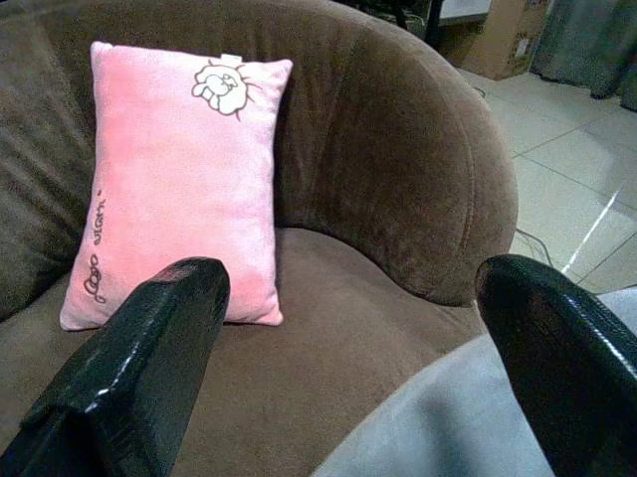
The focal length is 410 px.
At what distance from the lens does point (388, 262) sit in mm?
668

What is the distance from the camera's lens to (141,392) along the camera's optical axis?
2.42 inches

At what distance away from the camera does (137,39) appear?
2.027ft

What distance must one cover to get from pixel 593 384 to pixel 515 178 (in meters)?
0.558

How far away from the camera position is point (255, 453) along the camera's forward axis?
1.441ft

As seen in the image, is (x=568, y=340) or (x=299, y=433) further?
(x=299, y=433)

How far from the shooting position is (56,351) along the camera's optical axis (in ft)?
1.682

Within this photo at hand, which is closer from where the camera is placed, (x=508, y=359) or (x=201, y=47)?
(x=508, y=359)

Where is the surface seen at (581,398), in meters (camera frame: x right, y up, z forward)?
(0.043, -0.026, 0.068)

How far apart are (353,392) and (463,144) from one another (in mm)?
355

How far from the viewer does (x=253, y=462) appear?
17.06 inches

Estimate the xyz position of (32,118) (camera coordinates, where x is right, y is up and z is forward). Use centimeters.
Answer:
(-40.4, 17.0, 56.5)

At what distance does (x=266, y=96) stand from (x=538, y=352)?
1.844ft

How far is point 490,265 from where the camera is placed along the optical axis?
9.8 centimetres

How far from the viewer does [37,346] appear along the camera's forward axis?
52.2 cm

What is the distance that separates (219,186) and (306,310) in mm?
212

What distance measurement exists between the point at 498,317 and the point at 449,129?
515 millimetres

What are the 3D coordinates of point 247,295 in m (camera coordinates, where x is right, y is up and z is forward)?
(-0.096, -0.072, 0.526)

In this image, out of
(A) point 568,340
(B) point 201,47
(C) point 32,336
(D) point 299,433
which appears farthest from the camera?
(B) point 201,47

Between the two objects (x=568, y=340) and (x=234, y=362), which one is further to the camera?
(x=234, y=362)

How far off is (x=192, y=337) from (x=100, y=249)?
1.575 ft

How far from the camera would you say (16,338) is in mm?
536

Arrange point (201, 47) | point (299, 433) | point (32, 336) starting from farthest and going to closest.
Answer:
1. point (201, 47)
2. point (32, 336)
3. point (299, 433)
